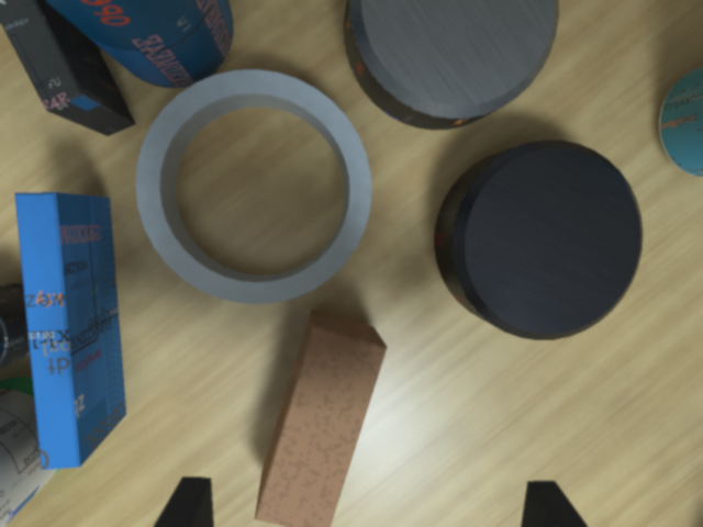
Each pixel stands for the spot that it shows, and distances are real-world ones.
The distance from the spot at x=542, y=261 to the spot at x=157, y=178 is 159 millimeters.
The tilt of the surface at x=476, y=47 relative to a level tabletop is 0 degrees.
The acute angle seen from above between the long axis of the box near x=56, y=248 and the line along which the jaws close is 87 degrees.
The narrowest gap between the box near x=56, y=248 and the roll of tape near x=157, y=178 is 19 millimeters.
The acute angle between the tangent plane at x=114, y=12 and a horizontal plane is 90 degrees.
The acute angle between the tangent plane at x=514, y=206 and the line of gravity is 90 degrees.
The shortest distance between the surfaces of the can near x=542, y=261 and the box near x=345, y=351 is 39 millimeters.
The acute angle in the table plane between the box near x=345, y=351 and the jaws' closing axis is 74 degrees.
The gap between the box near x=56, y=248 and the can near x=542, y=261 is 145 millimeters.
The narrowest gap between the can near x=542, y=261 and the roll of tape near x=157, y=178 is 34 millimeters.
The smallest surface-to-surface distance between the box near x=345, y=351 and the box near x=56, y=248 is 67 millimeters.
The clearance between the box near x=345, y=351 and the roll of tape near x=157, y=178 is 11 millimeters.
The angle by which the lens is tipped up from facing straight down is 8 degrees.
